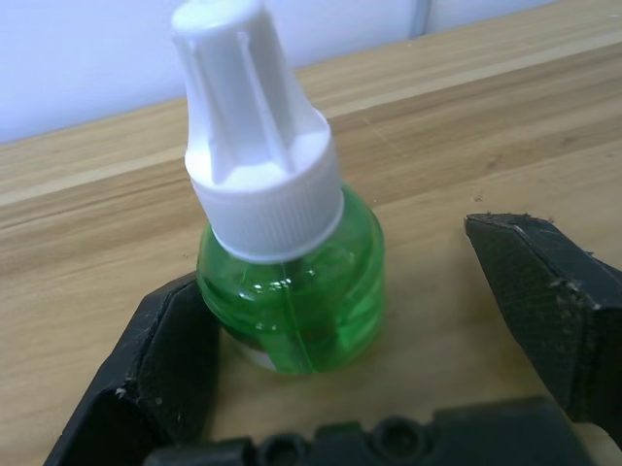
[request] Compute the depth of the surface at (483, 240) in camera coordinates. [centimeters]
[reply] 9.6 cm
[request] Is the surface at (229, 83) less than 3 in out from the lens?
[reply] Yes
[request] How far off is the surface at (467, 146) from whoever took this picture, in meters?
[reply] 0.142 m
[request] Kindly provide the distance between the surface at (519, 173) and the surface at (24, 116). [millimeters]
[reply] 245 mm
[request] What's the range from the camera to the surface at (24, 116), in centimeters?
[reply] 20.6 cm
